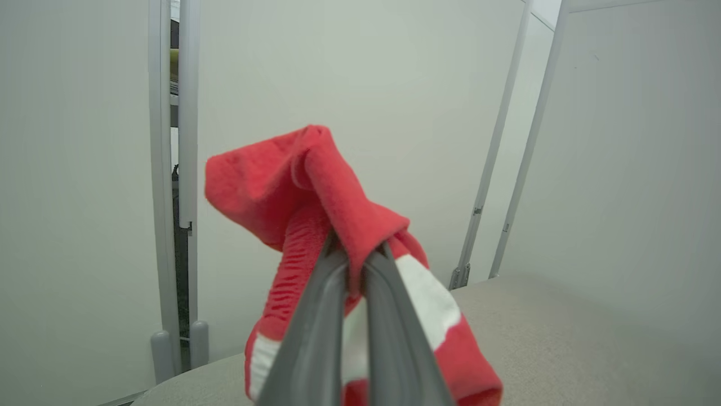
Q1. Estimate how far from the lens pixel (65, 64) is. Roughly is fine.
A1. It's 40cm away.

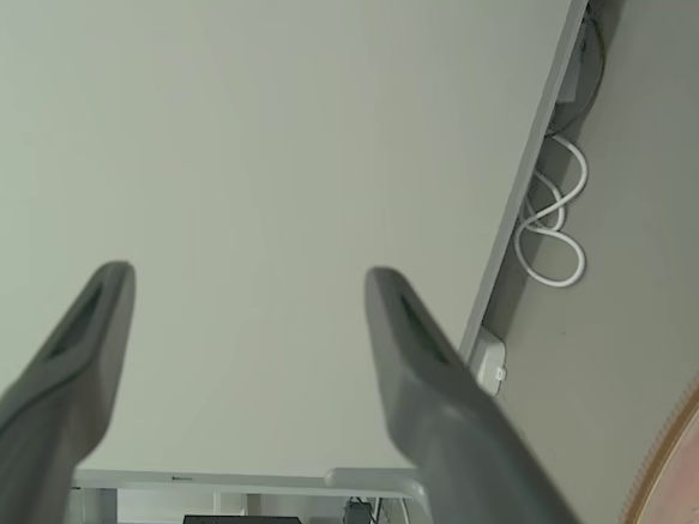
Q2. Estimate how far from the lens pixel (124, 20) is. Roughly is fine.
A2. It's 61cm away.

